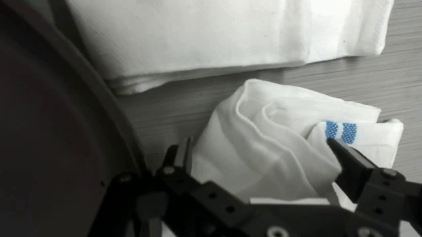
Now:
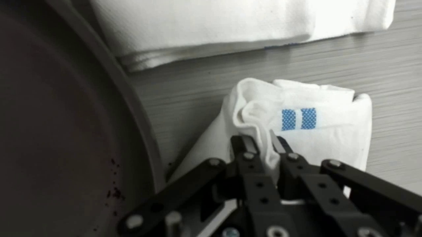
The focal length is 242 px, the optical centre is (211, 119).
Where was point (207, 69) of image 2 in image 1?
[199, 90]
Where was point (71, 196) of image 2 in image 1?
[52, 221]
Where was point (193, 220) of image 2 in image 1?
on the gripper
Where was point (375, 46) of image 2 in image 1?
[366, 69]
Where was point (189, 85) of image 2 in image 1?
[179, 106]
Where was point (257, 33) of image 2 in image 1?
[251, 58]
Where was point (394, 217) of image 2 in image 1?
on the gripper
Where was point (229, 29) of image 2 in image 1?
[222, 53]
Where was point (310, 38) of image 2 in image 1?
[304, 63]
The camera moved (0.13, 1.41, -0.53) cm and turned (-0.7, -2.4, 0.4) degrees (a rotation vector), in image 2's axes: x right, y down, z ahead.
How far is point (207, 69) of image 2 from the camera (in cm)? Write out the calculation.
Match in image 1: (199, 90)
Lens distortion: small
Corrected for the turn = (199, 90) rotated by (0.7, 2.4, -0.4) degrees = (209, 87)
Disparity in y = 87 - 69 = 18 px
Pixels from centre = 87 - 119 = -32 px
Depth = (focal length · move down - pixels from centre · move ahead) / disparity = (242 · 1.41 - (-32) · (-0.53)) / 18 = (341.22 - 16.96) / 18 = 324.26 / 18 = 18.0 cm
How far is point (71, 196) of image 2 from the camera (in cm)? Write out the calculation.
Match in image 1: (52, 221)
Lens distortion: small
Corrected for the turn = (52, 221) rotated by (0.7, 2.4, -0.4) degrees = (68, 216)
Disparity in y = 216 - 196 = 20 px
Pixels from centre = 216 - 119 = 97 px
Depth = (focal length · move down - pixels from centre · move ahead) / disparity = (242 · 1.41 - 97 · (-0.53)) / 20 = (341.22 - (-51.41)) / 20 = 392.63 / 20 = 19.6 cm
